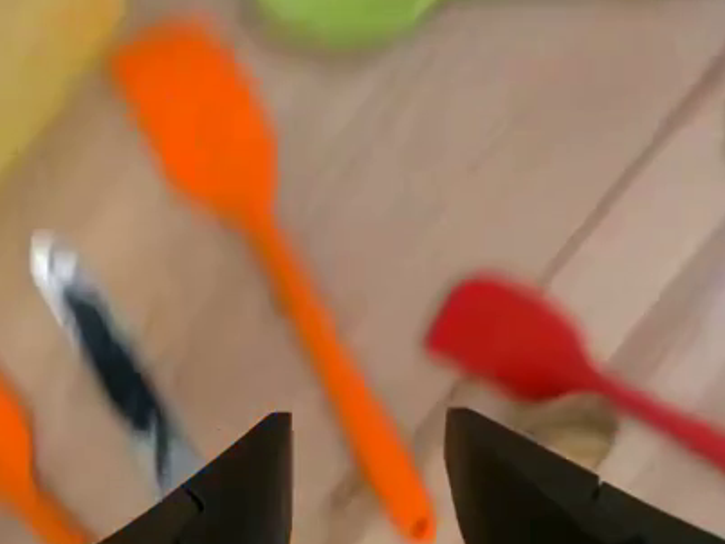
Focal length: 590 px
Prompt: For an observer opposite the camera and looking at it, does the dark-handled utensil at column 107, row 359 appear to the left of the long orange spatula at column 253, row 233?
Response: no

Prompt: Which direction, left or right, would a camera pan that heads away from the dark-handled utensil at column 107, row 359?
Response: right

